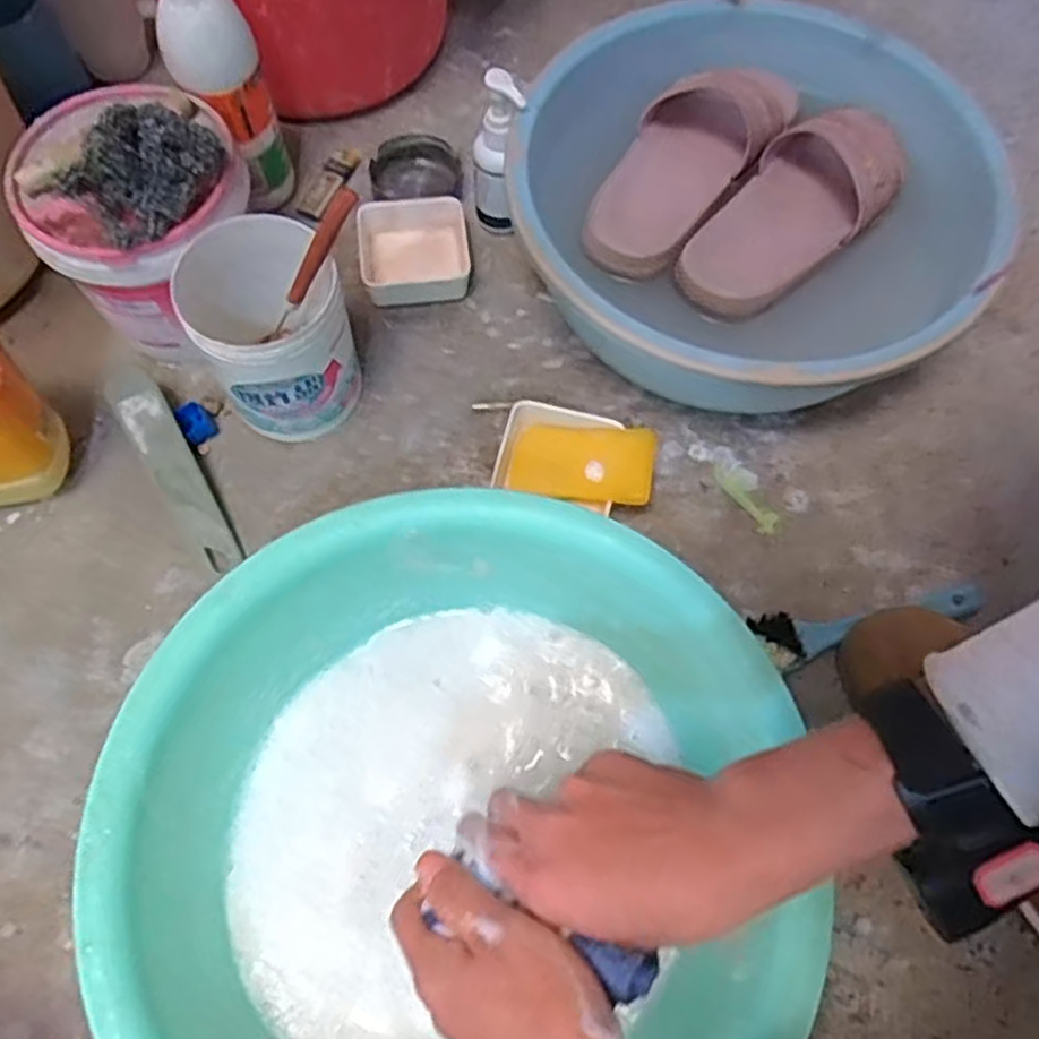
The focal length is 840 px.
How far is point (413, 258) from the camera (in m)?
0.687
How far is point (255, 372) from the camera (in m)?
0.561
